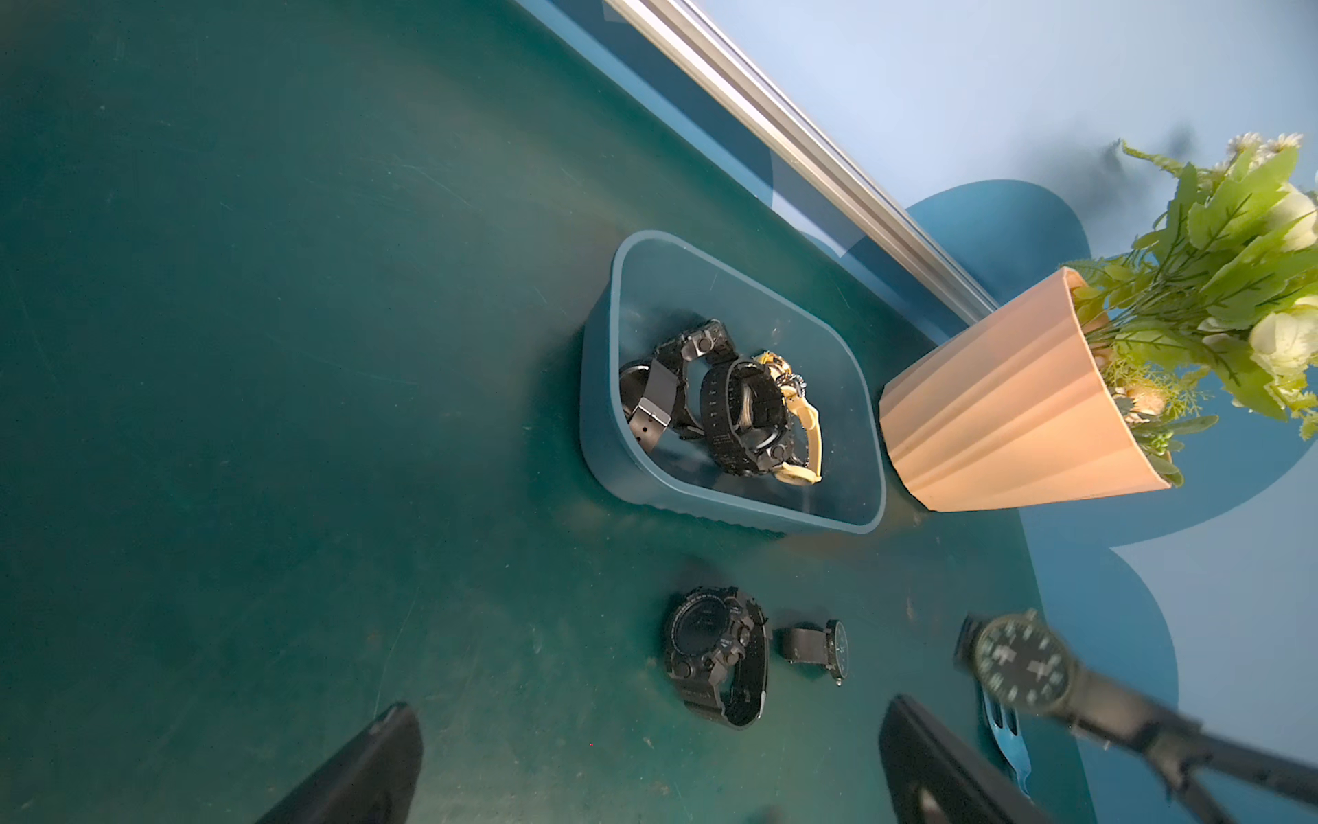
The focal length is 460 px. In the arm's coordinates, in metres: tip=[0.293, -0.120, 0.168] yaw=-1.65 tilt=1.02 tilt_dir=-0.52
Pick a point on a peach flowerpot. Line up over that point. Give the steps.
Peach flowerpot: pixel (999, 419)
Spot straight below the gripper: (459, 666)
Offset right in the image: about 0.390 m
Offset up in the image: about 0.174 m
Image right, in the arm's axes = (cos(yaw), sin(yaw)) = (cos(-1.65), sin(-1.65)) = (-0.079, -0.997)
Image up, in the arm's axes = (-sin(yaw), cos(yaw)) = (0.997, -0.079)
Move = offset right * image right + offset up * image up = 0.390 * (-0.079, -0.997) + 0.174 * (0.997, -0.079) = (0.143, -0.403) m
Goal = tip + move = (0.293, -0.120) + (0.143, -0.403) = (0.436, -0.523) m
Length of the move = sqrt(0.143^2 + (-0.403)^2) = 0.428 m
Lined up before moving (within 0.02 m)? 0.428 >= 0.02, so no
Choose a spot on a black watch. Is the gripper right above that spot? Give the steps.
Black watch: pixel (716, 630)
Spot straight below the gripper: (459, 666)
Offset right in the image: about 0.121 m
Offset up in the image: about 0.015 m
Image right, in the arm's axes = (cos(yaw), sin(yaw)) = (cos(-1.65), sin(-1.65)) = (-0.079, -0.997)
Image up, in the arm's axes = (-sin(yaw), cos(yaw)) = (0.997, -0.079)
Move = offset right * image right + offset up * image up = 0.121 * (-0.079, -0.997) + 0.015 * (0.997, -0.079) = (0.005, -0.122) m
Goal = tip + move = (0.293, -0.120) + (0.005, -0.122) = (0.298, -0.242) m
Length of the move = sqrt(0.005^2 + (-0.122)^2) = 0.122 m
Lined up (within 0.02 m)? 0.122 >= 0.02, so no
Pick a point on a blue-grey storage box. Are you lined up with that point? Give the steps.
Blue-grey storage box: pixel (670, 287)
Spot straight below the gripper: (459, 666)
Offset right in the image: about 0.094 m
Offset up in the image: about 0.219 m
Image right, in the arm's axes = (cos(yaw), sin(yaw)) = (cos(-1.65), sin(-1.65)) = (-0.079, -0.997)
Image up, in the arm's axes = (-sin(yaw), cos(yaw)) = (0.997, -0.079)
Move = offset right * image right + offset up * image up = 0.094 * (-0.079, -0.997) + 0.219 * (0.997, -0.079) = (0.211, -0.111) m
Goal = tip + move = (0.293, -0.120) + (0.211, -0.111) = (0.504, -0.231) m
Length of the move = sqrt(0.211^2 + (-0.111)^2) = 0.238 m
Lined up (within 0.02 m)? 0.238 >= 0.02, so no
